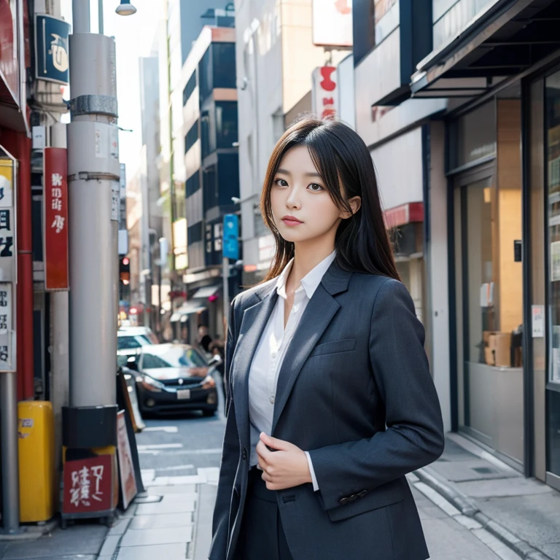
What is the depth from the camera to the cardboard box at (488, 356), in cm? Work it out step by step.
Edges: (488, 345), (490, 365)
Real size across the view ~ 22.5 cm
Size in pixels = sqrt((490 - 488)**2 + (365 - 345)**2) = 20 px
Focal length ~ 850 px
Depth = focal length * real size / size in pixels = 850 * 22.5 / 20 = 956.2 cm
